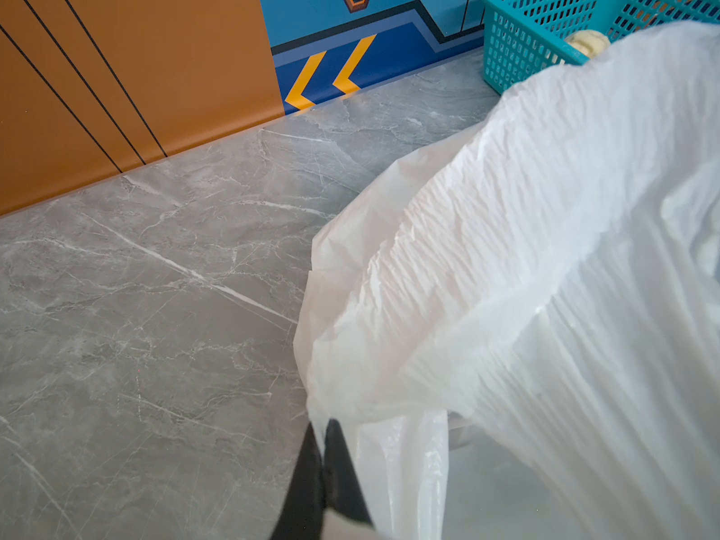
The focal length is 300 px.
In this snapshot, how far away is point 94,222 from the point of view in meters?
0.367

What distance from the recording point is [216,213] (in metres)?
0.373

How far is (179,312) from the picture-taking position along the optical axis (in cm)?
30.9

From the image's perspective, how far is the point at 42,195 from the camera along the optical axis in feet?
1.331

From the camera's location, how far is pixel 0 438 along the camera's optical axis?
0.249m

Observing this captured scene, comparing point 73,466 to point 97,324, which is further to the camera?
point 97,324

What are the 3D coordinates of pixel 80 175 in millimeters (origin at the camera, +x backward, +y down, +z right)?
(-414, -136, -427)

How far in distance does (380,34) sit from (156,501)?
1.972 ft

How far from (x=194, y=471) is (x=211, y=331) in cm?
11.5

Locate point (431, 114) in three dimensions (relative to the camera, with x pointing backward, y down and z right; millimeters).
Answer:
(-454, -214, 101)

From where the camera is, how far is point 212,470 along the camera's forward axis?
0.242 metres

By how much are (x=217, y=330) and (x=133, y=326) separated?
9.6cm

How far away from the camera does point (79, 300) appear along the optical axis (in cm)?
31.5

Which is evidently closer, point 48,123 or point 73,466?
point 73,466

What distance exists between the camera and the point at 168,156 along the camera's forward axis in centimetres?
45.0

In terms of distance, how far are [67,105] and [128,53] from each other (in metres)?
0.108

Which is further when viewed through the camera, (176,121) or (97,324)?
(176,121)

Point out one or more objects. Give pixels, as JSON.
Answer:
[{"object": "plastic bag", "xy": [556, 232]}]
